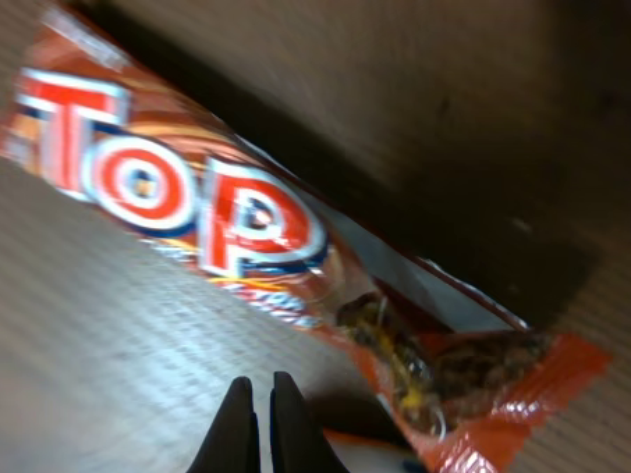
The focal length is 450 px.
In the left-right direction, the packet located at (103, 131) is displaced from the claw by 3.9 cm left.
The picture puts the packet located at (103, 131) at a depth of 11.7 cm.
